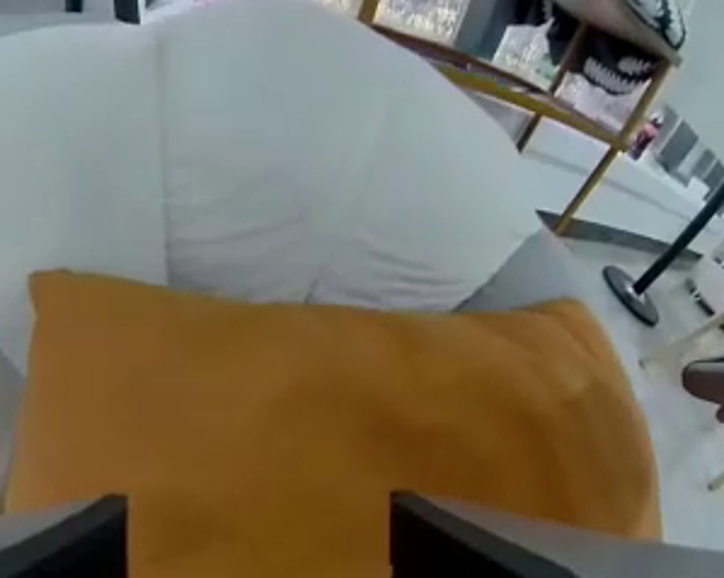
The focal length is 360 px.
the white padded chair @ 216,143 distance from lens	290 millimetres
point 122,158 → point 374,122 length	232 millimetres
